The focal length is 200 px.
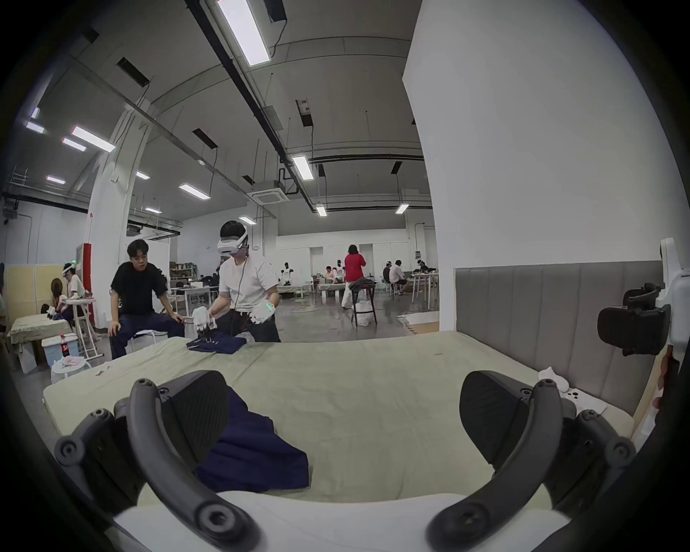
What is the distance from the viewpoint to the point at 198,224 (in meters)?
8.009

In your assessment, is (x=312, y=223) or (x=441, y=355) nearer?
(x=441, y=355)

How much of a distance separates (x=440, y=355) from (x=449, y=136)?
4.631ft

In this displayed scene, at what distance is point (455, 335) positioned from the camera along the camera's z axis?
102.1 centimetres

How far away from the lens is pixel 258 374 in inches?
27.84

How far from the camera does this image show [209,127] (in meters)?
3.945

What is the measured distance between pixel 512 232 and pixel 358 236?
7.399 metres

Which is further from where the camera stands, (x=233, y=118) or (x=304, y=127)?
(x=304, y=127)

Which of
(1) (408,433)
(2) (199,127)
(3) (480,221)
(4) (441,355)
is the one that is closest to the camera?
(1) (408,433)

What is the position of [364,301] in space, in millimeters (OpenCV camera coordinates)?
(322, 402, 3321)

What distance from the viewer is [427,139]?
4.736ft

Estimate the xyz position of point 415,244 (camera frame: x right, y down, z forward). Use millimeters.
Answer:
(2872, -1305, 7980)

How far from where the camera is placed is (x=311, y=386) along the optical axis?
0.639 meters

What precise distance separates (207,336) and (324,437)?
3.407 feet

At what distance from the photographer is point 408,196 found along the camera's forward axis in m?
8.365

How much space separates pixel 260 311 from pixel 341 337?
1.858 m

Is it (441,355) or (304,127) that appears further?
(304,127)

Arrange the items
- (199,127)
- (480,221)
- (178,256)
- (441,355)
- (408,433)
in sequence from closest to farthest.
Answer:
(408,433) < (441,355) < (480,221) < (199,127) < (178,256)

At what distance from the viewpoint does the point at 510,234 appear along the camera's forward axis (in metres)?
0.725

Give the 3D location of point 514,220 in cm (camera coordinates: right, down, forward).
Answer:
(75.2, -25.0, 68.6)

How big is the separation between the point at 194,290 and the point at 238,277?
13.380 feet

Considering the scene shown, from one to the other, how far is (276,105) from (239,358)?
19.376 ft

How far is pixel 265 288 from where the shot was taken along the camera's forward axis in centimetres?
139.9
